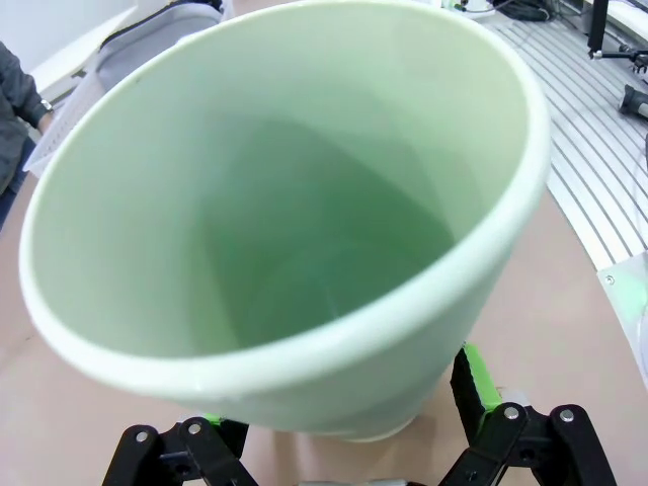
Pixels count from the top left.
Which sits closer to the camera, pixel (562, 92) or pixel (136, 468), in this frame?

Pixel (136, 468)

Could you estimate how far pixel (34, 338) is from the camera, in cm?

24.1 centimeters

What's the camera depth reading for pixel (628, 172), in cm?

36.5 centimeters

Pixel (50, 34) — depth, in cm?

146.0 centimeters

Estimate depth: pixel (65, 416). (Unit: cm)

19.6 centimeters

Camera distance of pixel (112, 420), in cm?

19.0 centimeters

